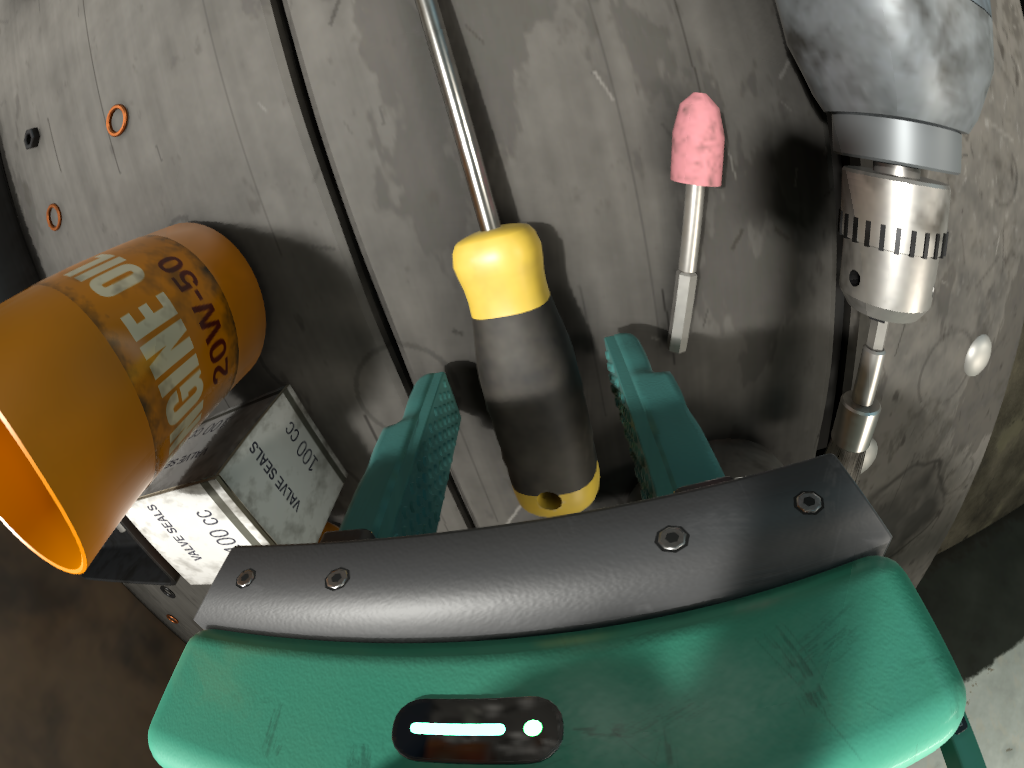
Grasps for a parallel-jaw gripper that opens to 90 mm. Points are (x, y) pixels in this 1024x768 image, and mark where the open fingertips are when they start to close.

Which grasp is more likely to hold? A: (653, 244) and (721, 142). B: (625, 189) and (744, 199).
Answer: B

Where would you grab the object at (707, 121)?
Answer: [[646, 226], [727, 233]]

